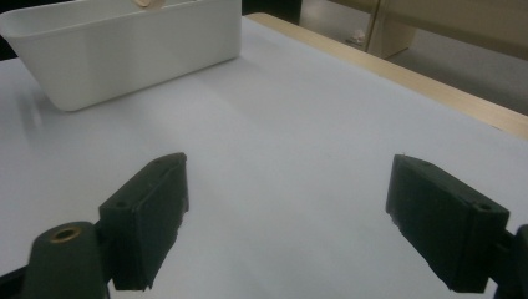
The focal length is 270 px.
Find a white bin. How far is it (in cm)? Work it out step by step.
Position in the image: (100, 47)
Opposite edges: (24, 63), (239, 30)
Apparent span = sqrt((239 - 24)**2 + (63 - 30)**2) = 218 px
Physical span ~ 25.5 cm
Depth = focal length * physical span / apparent span = 270 * 25.5 / 218 = 31.6 cm
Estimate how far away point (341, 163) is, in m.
0.264
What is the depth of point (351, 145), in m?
0.283
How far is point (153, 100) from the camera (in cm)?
34.2
